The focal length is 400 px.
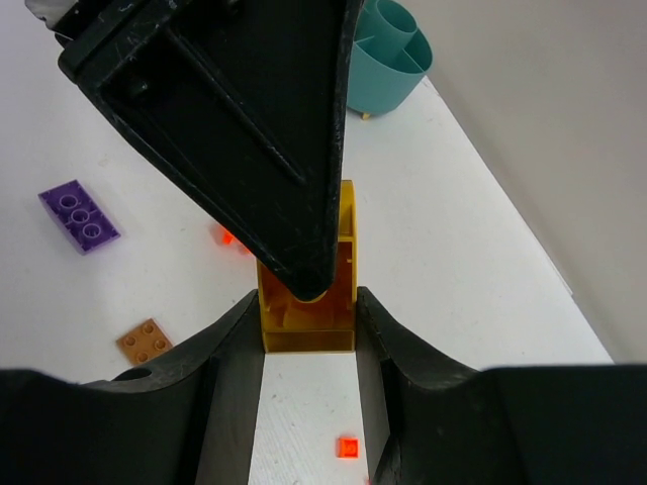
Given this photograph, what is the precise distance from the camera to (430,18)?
0.704 m

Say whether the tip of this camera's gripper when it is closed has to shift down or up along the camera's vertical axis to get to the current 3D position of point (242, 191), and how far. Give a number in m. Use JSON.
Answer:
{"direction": "up", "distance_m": 0.034}

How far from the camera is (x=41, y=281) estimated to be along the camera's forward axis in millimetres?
313

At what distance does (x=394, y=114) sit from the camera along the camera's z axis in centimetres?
60.8

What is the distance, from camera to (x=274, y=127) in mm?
104

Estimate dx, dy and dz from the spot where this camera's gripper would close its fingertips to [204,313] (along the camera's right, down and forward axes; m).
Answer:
(-0.103, 0.042, 0.208)

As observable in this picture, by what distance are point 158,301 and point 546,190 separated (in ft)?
1.912

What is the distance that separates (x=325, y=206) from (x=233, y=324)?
41 mm

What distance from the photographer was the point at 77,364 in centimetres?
30.0

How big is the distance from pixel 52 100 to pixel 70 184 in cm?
11.1

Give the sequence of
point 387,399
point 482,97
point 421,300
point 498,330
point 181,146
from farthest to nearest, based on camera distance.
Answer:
point 482,97
point 498,330
point 421,300
point 181,146
point 387,399

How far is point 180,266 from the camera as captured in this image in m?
0.367

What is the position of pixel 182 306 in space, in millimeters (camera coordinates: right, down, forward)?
(-126, 54, 352)

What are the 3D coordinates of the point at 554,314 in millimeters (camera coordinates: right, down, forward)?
(326, 99, 565)

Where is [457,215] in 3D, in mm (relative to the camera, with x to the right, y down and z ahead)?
(187, -42, 567)

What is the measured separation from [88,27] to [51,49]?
423 millimetres

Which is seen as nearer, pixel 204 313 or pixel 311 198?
pixel 311 198

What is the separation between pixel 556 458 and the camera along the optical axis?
1.16 inches

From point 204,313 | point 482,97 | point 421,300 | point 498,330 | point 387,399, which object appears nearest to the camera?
point 387,399

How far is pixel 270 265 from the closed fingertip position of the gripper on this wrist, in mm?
36

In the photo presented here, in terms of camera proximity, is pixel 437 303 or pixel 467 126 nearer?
pixel 437 303

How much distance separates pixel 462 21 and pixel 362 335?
709mm

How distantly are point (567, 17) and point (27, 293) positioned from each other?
0.700 meters

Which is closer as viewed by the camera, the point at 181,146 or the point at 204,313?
the point at 181,146

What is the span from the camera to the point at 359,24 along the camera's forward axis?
50.8 cm

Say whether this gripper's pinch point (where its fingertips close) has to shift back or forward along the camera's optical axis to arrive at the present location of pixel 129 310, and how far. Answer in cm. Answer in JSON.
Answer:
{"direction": "forward", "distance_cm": 18.3}

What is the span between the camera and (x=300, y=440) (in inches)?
13.60
